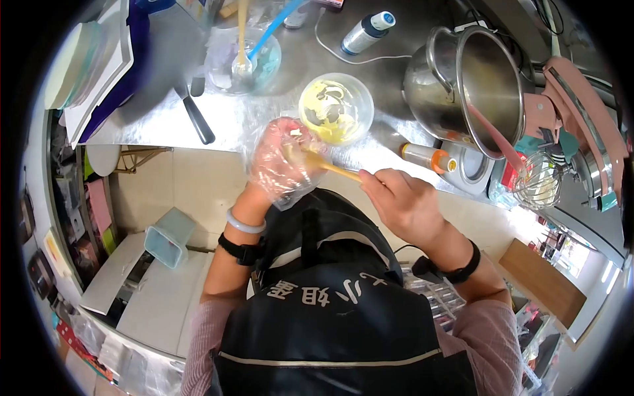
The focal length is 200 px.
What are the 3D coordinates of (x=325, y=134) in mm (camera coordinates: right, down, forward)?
(-6, -121, 343)

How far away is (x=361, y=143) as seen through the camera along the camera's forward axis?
0.41 metres

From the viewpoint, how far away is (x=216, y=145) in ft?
1.11

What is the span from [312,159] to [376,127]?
208mm

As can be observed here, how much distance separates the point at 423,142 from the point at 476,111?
6.80 inches

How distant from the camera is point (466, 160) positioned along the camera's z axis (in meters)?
0.45

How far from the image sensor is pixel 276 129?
8.82 inches

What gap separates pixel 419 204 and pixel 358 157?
234mm

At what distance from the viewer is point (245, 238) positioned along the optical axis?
0.940 ft

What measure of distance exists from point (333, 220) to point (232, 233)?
0.682 feet

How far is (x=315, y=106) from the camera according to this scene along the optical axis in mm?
354

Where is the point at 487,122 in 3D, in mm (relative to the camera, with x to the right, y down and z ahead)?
(290, -148, 265)

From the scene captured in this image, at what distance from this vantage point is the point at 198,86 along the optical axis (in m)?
0.28

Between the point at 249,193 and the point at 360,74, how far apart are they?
0.32m

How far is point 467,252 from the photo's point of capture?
23.5 cm

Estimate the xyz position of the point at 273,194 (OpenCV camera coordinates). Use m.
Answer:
(-0.069, -0.011, 0.248)

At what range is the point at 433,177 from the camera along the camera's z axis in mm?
491

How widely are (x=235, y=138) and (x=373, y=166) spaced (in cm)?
29.1
